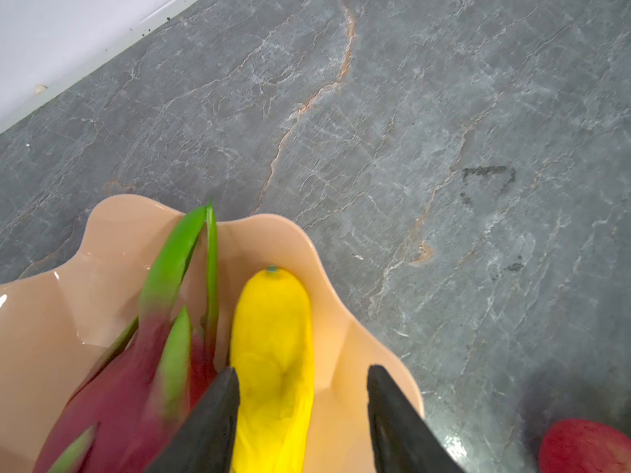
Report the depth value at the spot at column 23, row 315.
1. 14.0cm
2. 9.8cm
1
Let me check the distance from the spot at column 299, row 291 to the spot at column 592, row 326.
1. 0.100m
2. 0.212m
2
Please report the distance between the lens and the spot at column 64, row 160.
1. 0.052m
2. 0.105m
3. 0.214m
3
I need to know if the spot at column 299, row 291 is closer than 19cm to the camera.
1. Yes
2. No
1
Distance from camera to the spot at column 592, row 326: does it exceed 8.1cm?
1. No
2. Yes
2
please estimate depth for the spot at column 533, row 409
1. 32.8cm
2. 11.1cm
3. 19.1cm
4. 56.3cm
3
